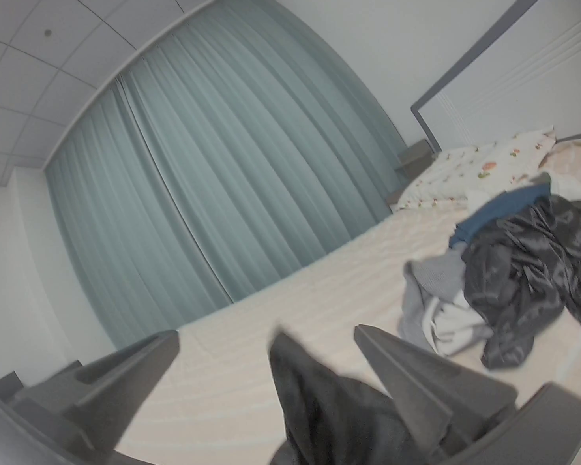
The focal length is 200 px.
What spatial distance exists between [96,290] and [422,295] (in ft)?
8.560

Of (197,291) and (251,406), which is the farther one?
(197,291)

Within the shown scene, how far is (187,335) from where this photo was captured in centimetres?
95.9

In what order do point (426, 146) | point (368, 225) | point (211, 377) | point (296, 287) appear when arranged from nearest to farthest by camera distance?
point (211, 377), point (296, 287), point (426, 146), point (368, 225)

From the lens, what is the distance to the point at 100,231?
1.461m

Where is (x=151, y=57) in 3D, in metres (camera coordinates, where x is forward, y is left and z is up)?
(1.302, 1.286, 1.719)

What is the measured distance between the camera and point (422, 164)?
1.149m

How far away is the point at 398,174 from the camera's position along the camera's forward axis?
1411 millimetres

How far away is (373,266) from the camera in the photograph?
643 mm

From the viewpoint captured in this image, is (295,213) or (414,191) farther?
(295,213)

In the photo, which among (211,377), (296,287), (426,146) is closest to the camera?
(211,377)

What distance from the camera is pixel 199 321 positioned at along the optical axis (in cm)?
113.2

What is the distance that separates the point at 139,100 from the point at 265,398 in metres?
2.253

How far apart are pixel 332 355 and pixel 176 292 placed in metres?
1.543

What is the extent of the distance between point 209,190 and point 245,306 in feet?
2.909

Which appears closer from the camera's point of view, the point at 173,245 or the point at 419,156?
the point at 419,156

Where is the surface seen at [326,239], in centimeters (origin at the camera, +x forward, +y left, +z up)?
(141.8, -24.7, -5.1)

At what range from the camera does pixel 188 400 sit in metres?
0.391

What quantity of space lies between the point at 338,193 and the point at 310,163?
28.5cm

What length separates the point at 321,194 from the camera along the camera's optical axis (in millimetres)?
1394

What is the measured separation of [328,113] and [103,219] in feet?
7.137

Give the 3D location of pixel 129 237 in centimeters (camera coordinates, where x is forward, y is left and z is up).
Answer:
(145.7, 140.0, -4.4)

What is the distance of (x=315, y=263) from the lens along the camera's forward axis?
1.068 m
